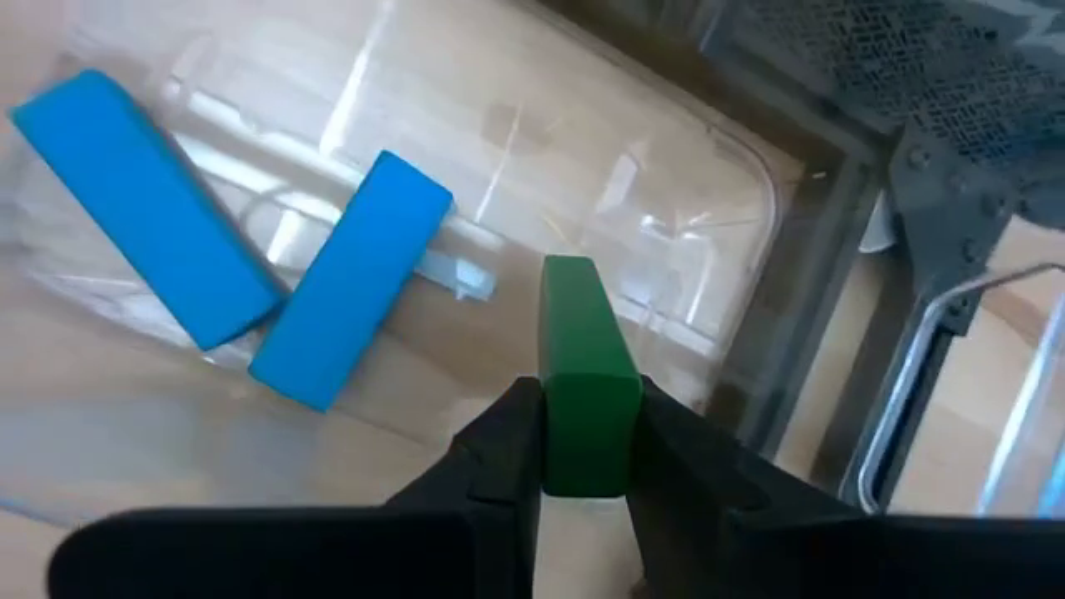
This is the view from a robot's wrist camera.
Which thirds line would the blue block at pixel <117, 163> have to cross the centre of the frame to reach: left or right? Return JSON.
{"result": "right"}
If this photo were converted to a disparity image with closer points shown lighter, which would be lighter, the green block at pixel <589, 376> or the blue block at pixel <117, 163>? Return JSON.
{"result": "the green block"}
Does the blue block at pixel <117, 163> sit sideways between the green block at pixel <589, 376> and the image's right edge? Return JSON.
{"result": "no"}
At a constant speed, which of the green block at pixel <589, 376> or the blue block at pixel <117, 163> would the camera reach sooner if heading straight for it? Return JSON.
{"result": "the green block"}
